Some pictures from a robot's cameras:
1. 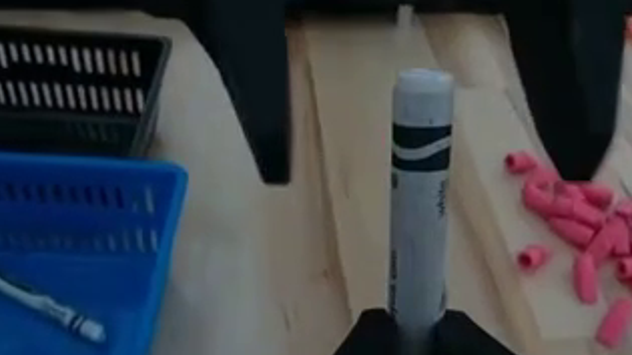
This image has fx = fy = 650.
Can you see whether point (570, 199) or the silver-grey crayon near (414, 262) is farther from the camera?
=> point (570, 199)
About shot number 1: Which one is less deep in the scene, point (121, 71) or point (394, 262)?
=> point (394, 262)
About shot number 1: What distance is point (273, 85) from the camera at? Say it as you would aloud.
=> eighty-nine millimetres
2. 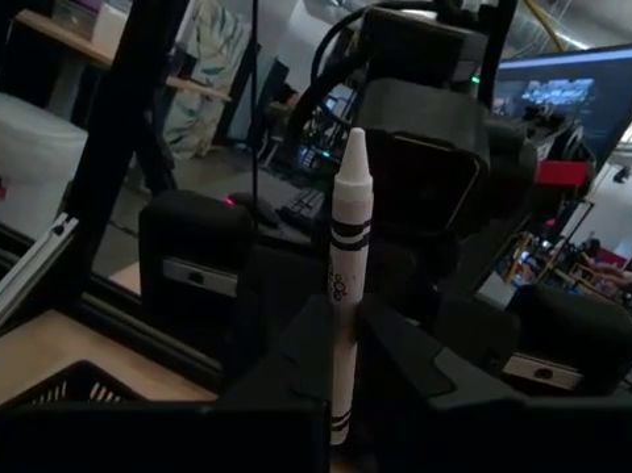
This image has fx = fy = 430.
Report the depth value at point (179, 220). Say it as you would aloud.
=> one hundred sixty-three millimetres
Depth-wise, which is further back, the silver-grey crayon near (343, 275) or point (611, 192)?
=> point (611, 192)
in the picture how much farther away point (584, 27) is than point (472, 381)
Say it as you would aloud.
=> three thousand nine hundred seventy-eight millimetres
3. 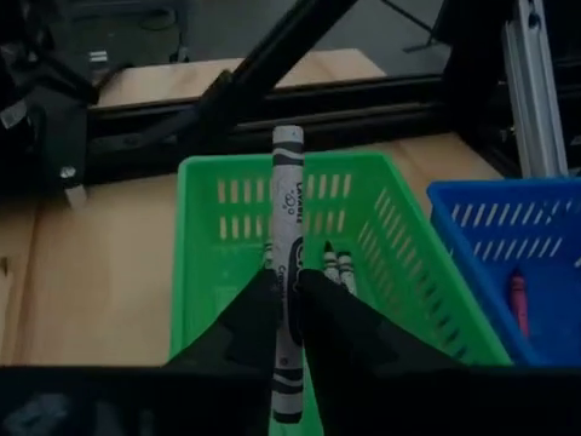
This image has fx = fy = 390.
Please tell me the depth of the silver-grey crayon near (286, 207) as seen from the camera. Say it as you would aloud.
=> one hundred one millimetres
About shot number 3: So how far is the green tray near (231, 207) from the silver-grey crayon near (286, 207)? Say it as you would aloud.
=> one hundred seventeen millimetres
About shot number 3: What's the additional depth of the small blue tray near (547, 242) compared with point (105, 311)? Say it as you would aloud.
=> thirty-five millimetres
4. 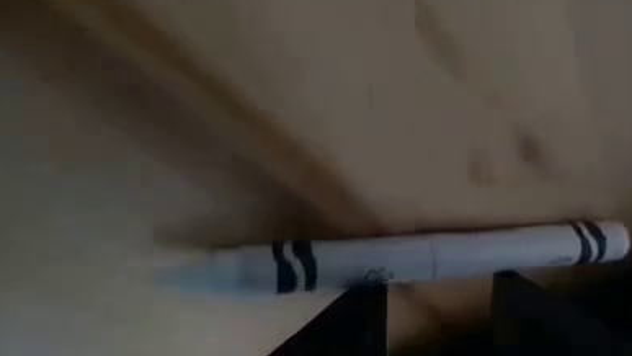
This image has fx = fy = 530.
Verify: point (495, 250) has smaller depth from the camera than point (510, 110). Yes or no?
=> no
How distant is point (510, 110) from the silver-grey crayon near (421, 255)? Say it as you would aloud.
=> thirty-two millimetres
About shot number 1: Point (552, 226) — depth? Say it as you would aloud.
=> three hundred sixty-one millimetres
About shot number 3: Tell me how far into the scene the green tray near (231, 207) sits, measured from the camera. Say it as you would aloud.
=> two hundred thirteen millimetres
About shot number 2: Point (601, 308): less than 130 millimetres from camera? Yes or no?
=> no
